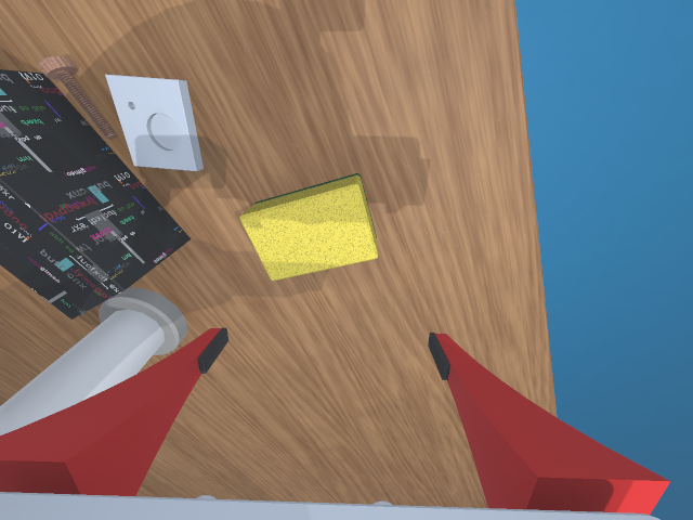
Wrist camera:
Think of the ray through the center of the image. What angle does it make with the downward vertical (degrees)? 30
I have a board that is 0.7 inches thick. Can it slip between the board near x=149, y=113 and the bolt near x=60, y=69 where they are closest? No.
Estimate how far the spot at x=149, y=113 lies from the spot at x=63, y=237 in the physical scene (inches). 4.1
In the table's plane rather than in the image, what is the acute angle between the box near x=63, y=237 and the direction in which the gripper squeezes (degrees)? 61
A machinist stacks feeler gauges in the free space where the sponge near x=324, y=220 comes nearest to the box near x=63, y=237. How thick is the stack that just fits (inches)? 3.1
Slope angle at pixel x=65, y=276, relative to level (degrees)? 0
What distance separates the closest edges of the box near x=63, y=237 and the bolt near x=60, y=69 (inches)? 0.4
